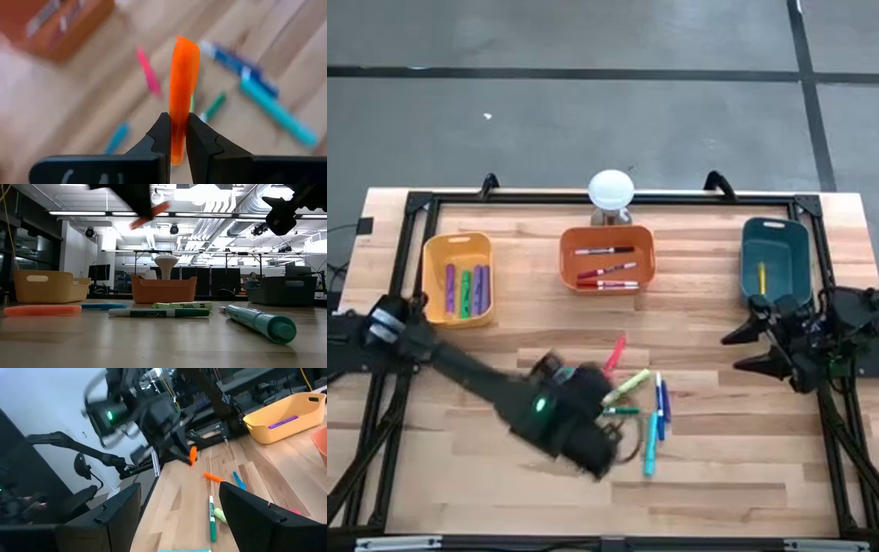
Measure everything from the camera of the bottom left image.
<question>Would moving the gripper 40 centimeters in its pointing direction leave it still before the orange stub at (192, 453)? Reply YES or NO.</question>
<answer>NO.</answer>
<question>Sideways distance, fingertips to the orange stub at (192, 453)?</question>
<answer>4.3 centimeters right.</answer>
